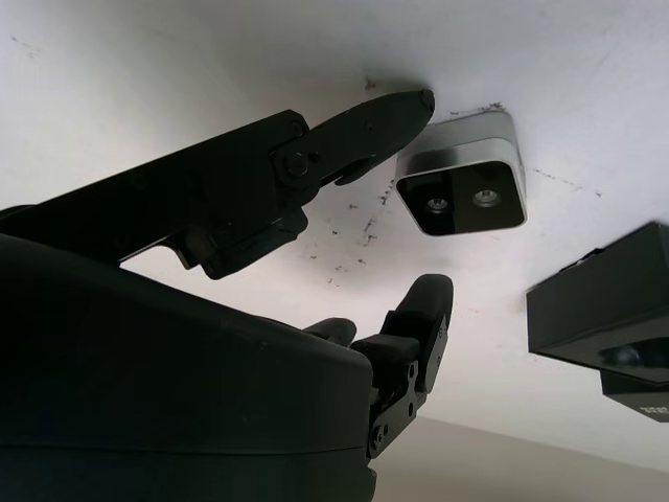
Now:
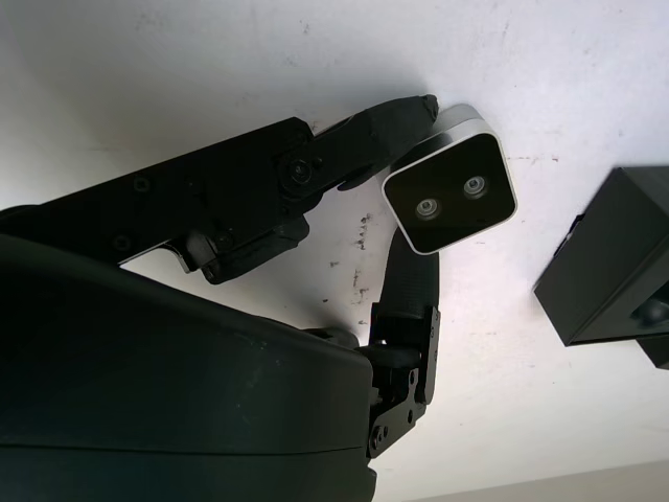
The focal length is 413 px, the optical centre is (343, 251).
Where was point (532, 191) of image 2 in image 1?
[562, 213]
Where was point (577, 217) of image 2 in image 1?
[595, 249]
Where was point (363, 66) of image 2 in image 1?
[440, 49]
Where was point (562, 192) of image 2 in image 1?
[590, 224]
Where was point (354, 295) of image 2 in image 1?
[362, 239]
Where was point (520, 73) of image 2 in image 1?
[596, 107]
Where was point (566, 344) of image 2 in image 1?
[531, 351]
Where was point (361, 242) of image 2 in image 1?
[383, 199]
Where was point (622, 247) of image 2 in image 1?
[618, 296]
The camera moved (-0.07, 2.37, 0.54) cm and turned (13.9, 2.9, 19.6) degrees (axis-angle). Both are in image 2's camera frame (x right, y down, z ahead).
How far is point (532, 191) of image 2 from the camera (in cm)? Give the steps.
Same point in image 1: (562, 213)
Lens distortion: small
With the camera's turn undone = (562, 213) rotated by (-13.9, -2.9, -19.6) degrees = (526, 246)
Disparity in y = 246 - 191 = 55 px
Pixels from centre = 246 - 251 = -5 px
Depth = (focal length × move down - pixels from centre × move ahead) / disparity = (413 × 2.37 - (-5) × 0.54) / 55 = (978.81 - (-2.7)) / 55 = 981.51 / 55 = 17.8 cm
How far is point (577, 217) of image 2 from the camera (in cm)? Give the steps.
Same point in image 1: (595, 249)
Lens distortion: small
With the camera's turn undone = (595, 249) rotated by (-13.9, -2.9, -19.6) degrees = (570, 267)
Disparity in y = 267 - 217 = 50 px
Pixels from centre = 267 - 251 = 16 px
Depth = (focal length × move down - pixels from centre × move ahead) / disparity = (413 × 2.37 - 16 × 0.54) / 50 = (978.81 - 8.64) / 50 = 970.17 / 50 = 19.4 cm
